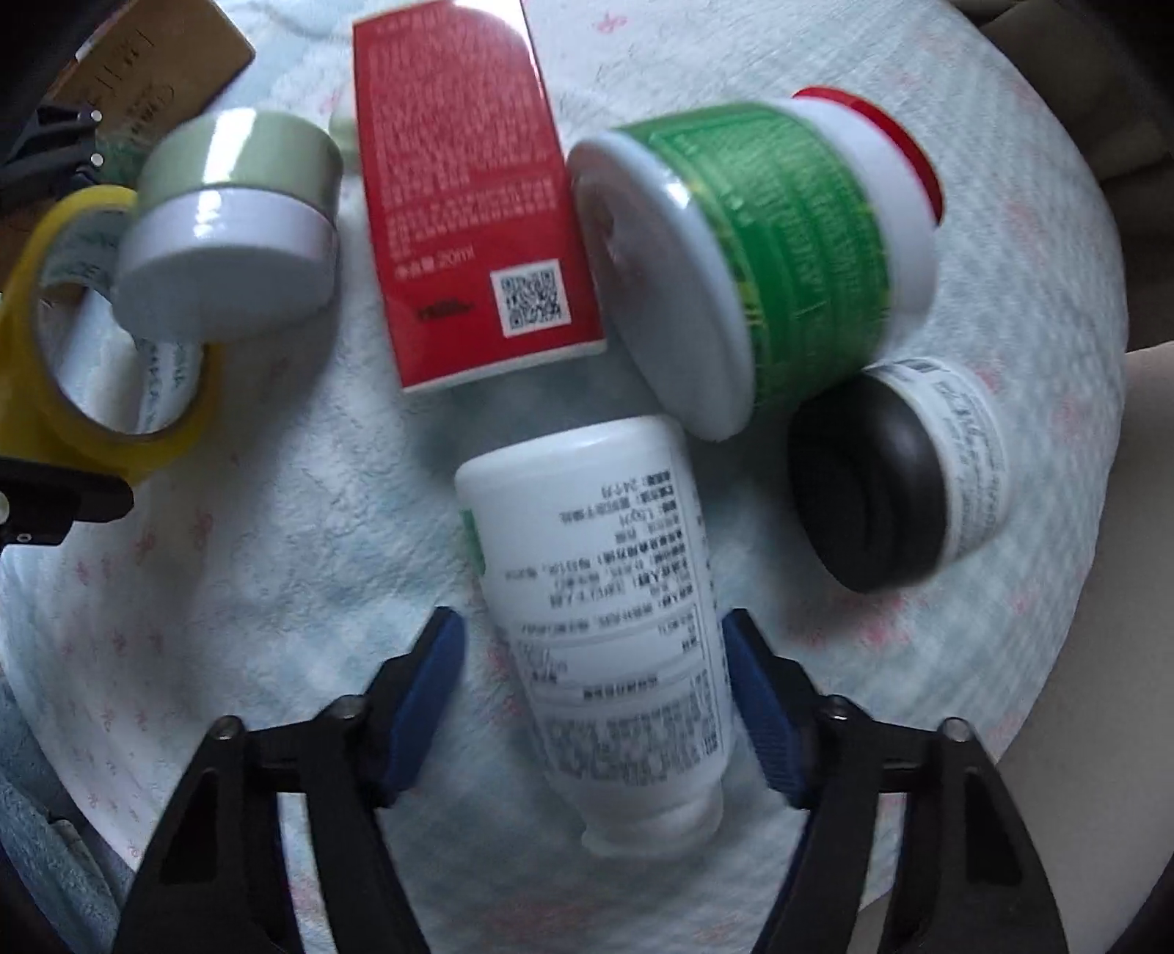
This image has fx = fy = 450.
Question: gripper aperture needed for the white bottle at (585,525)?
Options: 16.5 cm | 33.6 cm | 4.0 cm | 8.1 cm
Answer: 4.0 cm

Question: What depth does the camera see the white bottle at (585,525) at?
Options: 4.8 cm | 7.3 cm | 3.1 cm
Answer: 7.3 cm

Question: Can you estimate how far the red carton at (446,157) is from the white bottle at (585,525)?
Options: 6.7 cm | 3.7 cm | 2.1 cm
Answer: 6.7 cm

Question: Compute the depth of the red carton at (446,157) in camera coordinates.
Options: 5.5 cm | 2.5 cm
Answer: 5.5 cm

